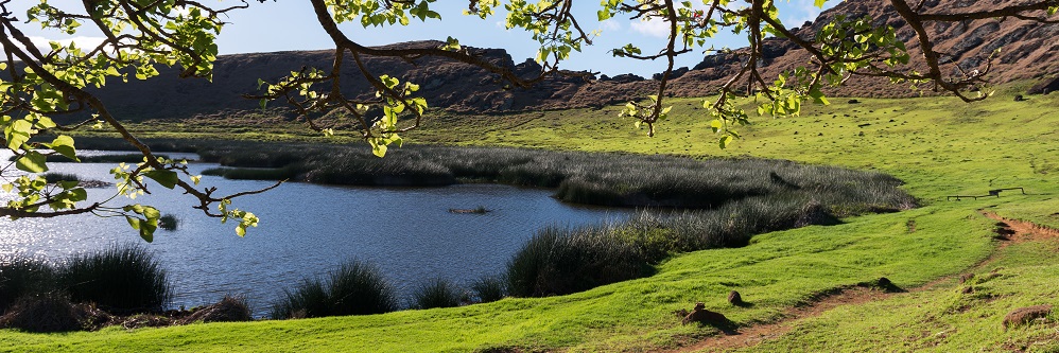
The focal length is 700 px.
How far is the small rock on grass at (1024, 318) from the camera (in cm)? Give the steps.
Edge pixels: (1002, 321), (1052, 308)
Actual size ≈ 41.6 cm
Size in pixels = √((1052 − 1002)² + (321 − 308)²) = 52 px
Depth = focal length × actual size / size in pixels = 700 × 41.6 / 52 = 560.0 cm
